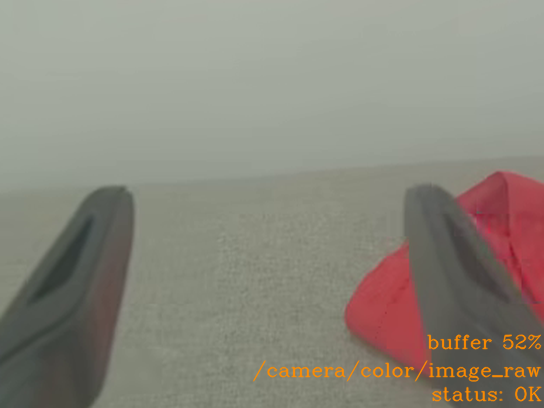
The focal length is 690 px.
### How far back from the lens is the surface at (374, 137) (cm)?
Somewhere near 65 centimeters.

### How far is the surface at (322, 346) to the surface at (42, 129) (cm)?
About 45 centimeters, straight-line.

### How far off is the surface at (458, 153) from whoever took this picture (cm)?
Roughly 66 centimeters.

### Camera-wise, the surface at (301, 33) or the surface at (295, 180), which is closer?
The surface at (295, 180) is closer.

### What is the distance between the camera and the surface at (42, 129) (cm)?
Approximately 67 centimeters.

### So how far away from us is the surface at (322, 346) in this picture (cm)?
32 centimeters or so.

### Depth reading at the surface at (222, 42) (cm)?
62 centimeters from the camera.

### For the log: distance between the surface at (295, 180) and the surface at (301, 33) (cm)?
I'd say 18 centimeters.

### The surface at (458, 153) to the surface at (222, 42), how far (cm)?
Just about 25 centimeters.

